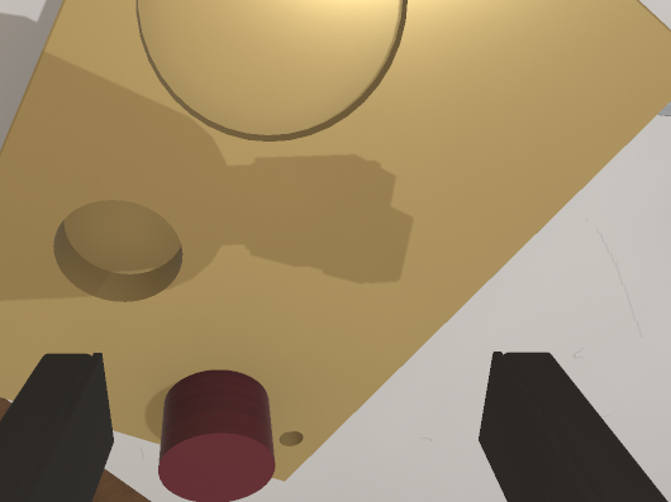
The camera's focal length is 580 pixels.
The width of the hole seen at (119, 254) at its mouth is 3.2 centimetres.
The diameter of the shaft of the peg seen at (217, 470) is 3.3 centimetres.
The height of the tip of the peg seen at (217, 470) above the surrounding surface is 2.3 centimetres.
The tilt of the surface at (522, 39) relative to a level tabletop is 0°.
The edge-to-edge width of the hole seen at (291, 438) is 0.8 centimetres.
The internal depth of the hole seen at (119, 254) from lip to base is 1.2 centimetres.
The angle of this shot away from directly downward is 37°.
